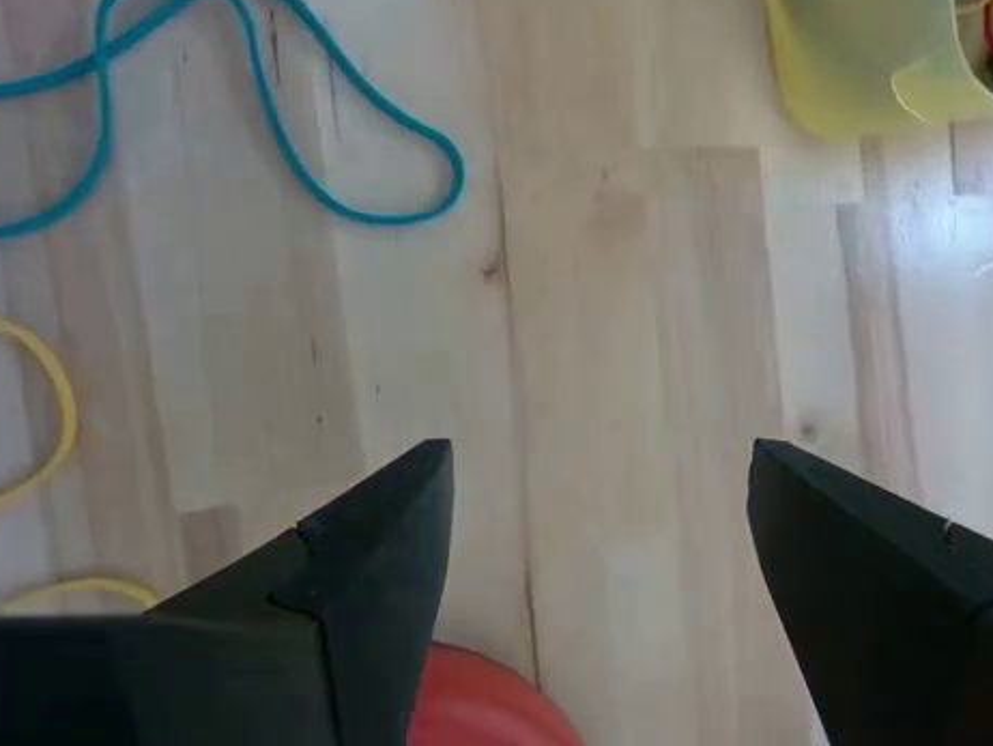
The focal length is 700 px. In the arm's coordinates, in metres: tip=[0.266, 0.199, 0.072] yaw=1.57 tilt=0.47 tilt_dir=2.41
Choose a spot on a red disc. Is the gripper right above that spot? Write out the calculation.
Red disc: pixel (482, 710)
Going straight down, the gripper lands at: (488, 421)
Offset right in the image ~ -0.005 m
Offset up in the image ~ -0.069 m
Image right, in the arm's axes = (cos(yaw), sin(yaw)) = (cos(1.57), sin(1.57)) = (0.001, 1.000)
Image up, in the arm's axes = (-sin(yaw), cos(yaw)) = (-1.000, 0.001)
Move = offset right * image right + offset up * image up = -0.005 * (0.001, 1.000) + (-0.069) * (-1.000, 0.001) = (0.069, -0.005) m
Target = tip + move = (0.266, 0.199) + (0.069, -0.005) = (0.335, 0.194) m
Distance to move = sqrt(0.069**2 + (-0.005)**2) = 0.069 m
Lined up (within 0.02 m)? 0.069 >= 0.02, so no
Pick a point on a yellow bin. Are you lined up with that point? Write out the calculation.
Yellow bin: pixel (875, 72)
Going straight down, the gripper lands at: (488, 421)
Offset right in the image ~ 0.099 m
Offset up in the image ~ 0.095 m
Image right, in the arm's axes = (cos(yaw), sin(yaw)) = (cos(1.57), sin(1.57)) = (0.001, 1.000)
Image up, in the arm's axes = (-sin(yaw), cos(yaw)) = (-1.000, 0.001)
Move = offset right * image right + offset up * image up = 0.099 * (0.001, 1.000) + 0.095 * (-1.000, 0.001) = (-0.095, 0.099) m
Target = tip + move = (0.266, 0.199) + (-0.095, 0.099) = (0.171, 0.298) m
Distance to move = sqrt((-0.095)**2 + 0.099**2) = 0.137 m
Lined up (within 0.02 m)? 0.137 >= 0.02, so no
